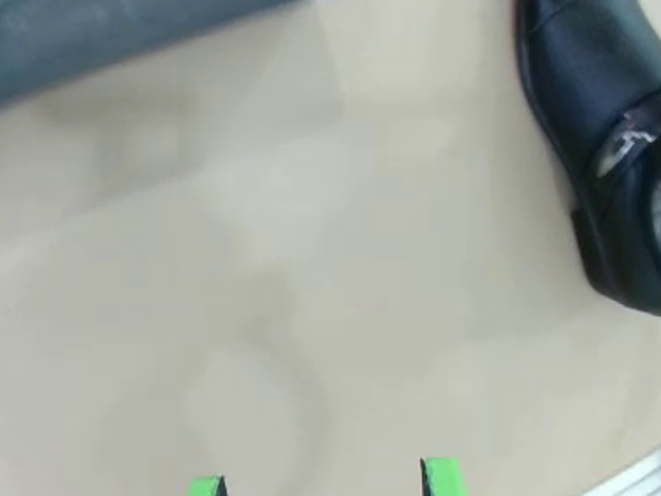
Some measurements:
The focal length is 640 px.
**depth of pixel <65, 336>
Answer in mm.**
333 millimetres.

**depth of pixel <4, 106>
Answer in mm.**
310 millimetres.

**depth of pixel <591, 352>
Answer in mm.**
435 millimetres.

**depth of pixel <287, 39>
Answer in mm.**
349 millimetres.

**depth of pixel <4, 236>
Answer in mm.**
318 millimetres.

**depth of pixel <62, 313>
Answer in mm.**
331 millimetres.

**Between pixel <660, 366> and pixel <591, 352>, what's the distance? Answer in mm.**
79 millimetres.

